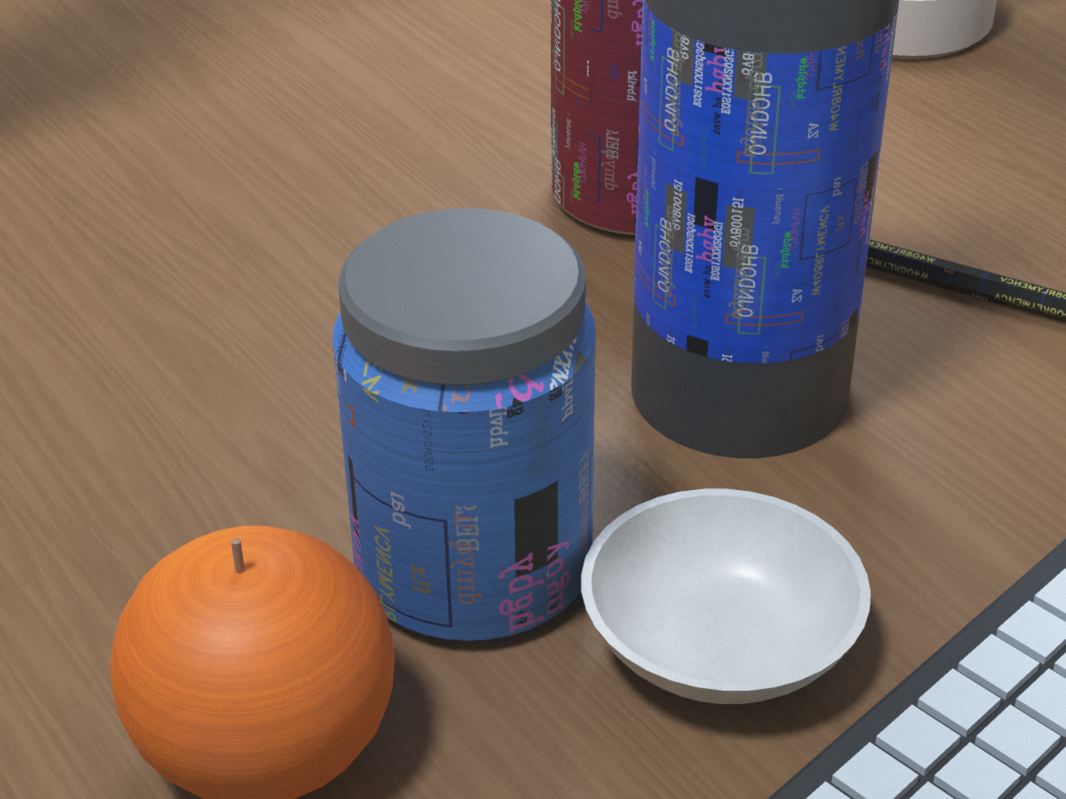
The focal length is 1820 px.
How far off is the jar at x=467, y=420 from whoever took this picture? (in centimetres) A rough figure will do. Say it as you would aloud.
Forty-eight centimetres.
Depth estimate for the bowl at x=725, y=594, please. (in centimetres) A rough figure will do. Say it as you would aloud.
Fifty-five centimetres.
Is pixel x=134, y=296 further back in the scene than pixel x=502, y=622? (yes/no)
Yes.
